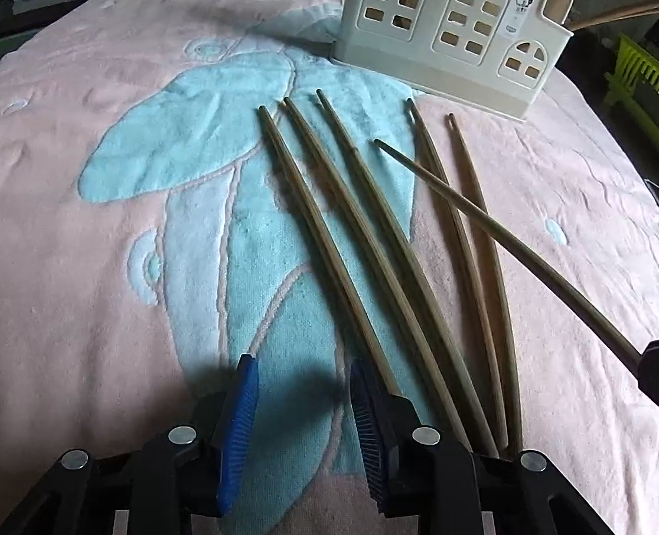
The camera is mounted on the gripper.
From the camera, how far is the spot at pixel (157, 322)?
5.0 in
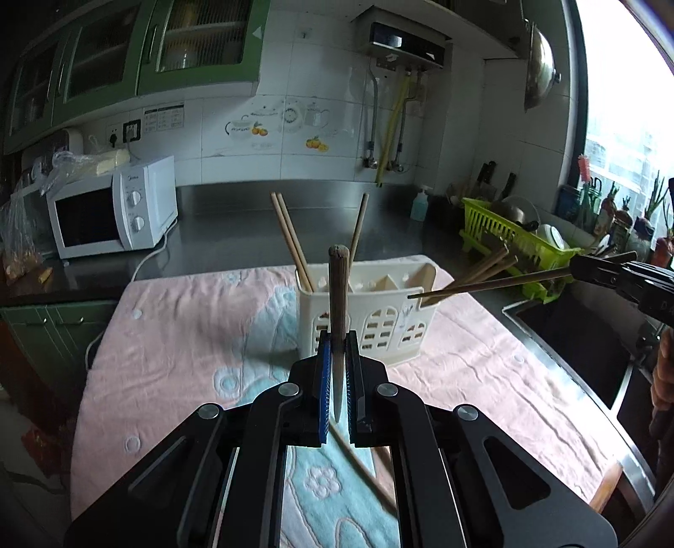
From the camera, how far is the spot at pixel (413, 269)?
14.5 in
